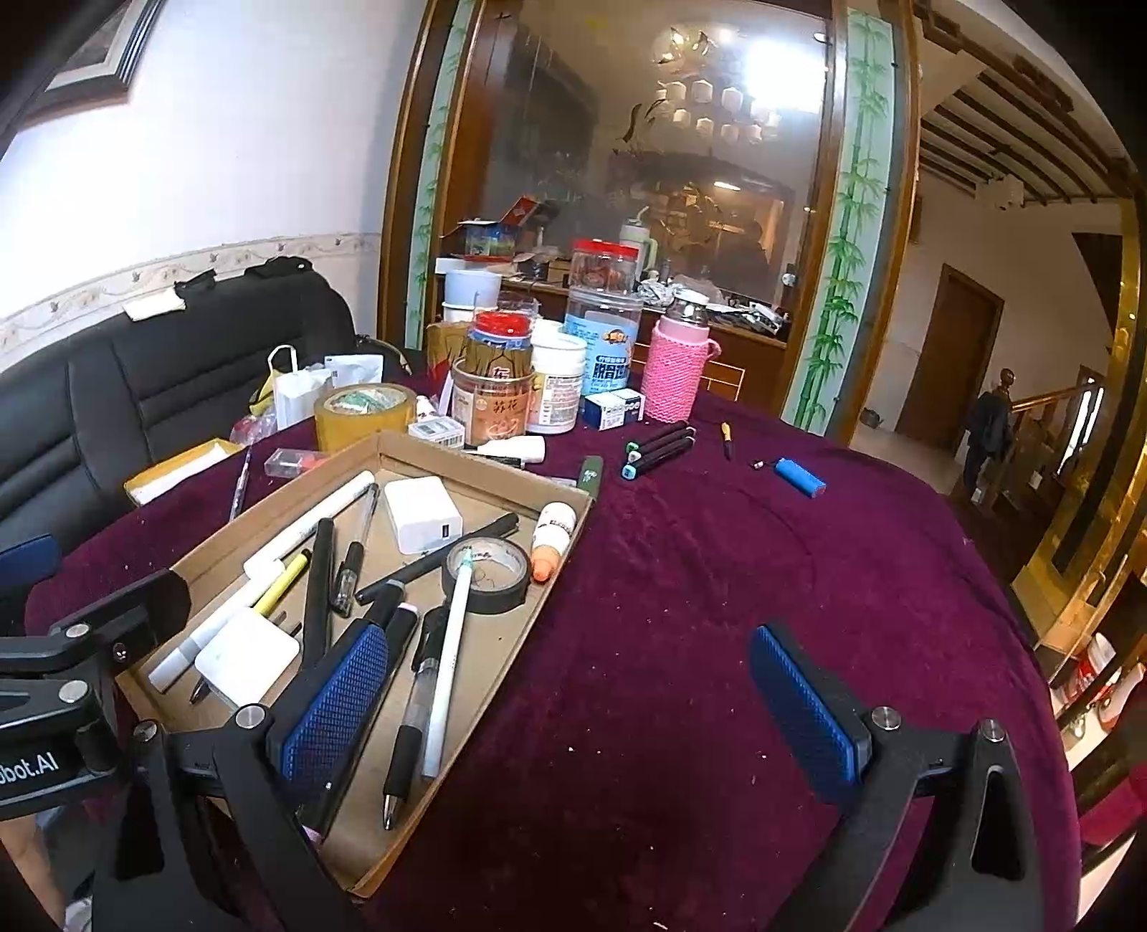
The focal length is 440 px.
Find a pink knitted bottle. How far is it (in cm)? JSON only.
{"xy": [682, 348], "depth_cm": 53.7}
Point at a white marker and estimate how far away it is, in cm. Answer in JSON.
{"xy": [436, 735], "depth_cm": 17.8}
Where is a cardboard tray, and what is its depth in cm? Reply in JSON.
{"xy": [487, 652], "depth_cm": 23.8}
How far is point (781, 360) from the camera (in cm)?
114.6
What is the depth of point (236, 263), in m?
1.02
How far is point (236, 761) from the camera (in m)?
0.05
